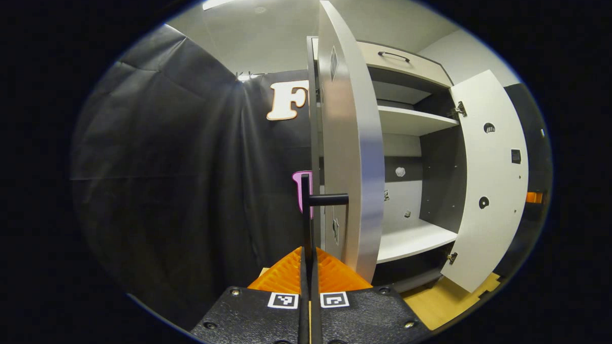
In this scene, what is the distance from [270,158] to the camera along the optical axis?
0.287 metres

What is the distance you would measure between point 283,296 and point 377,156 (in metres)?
0.083

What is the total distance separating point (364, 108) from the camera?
0.215 feet

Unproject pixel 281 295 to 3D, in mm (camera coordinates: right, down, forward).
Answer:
(-11, 62, 51)

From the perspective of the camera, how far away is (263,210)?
28.1 centimetres

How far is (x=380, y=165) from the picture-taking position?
66 millimetres

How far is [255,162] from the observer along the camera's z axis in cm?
28.2

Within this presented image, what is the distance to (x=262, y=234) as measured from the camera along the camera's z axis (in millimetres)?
279

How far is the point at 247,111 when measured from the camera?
0.940 feet

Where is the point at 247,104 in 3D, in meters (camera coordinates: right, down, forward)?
(-0.119, -0.155, 0.287)

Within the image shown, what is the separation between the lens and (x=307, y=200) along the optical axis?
0.096 metres

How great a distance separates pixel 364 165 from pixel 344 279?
0.069 m

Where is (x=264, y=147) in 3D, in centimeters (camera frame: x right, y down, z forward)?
(-7.5, -5.0, 28.6)

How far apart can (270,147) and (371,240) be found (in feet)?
0.836

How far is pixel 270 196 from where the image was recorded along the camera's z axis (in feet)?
0.933
